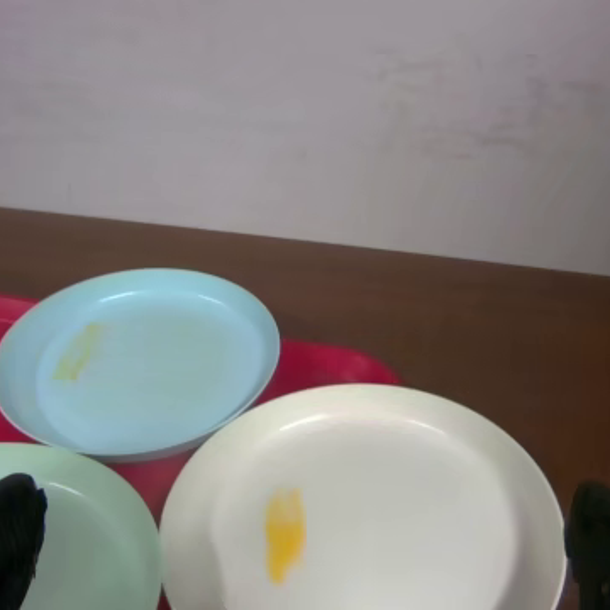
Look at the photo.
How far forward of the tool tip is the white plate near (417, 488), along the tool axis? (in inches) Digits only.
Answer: 6.0
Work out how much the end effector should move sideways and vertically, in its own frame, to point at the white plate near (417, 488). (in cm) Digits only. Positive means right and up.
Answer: (+6.0, -13.8)
